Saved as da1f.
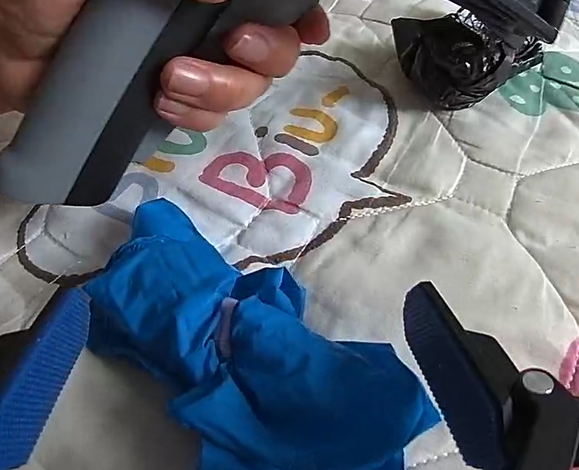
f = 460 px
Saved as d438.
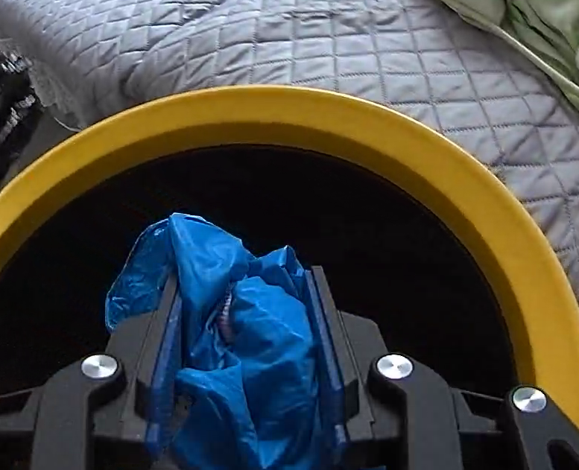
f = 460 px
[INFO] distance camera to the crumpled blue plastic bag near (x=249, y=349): 10 cm
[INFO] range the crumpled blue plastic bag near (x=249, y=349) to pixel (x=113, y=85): 45 cm
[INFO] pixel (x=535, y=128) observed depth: 29 cm
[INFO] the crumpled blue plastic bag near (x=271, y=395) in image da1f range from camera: 11 cm
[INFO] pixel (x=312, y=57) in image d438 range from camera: 37 cm
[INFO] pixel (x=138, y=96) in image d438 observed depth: 46 cm
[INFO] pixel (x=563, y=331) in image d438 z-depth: 12 cm
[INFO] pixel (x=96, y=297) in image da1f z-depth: 12 cm
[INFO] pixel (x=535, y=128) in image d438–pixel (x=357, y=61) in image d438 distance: 16 cm
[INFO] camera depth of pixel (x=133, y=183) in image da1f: 19 cm
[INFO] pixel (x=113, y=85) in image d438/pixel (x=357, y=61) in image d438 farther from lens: pixel (x=113, y=85) in image d438
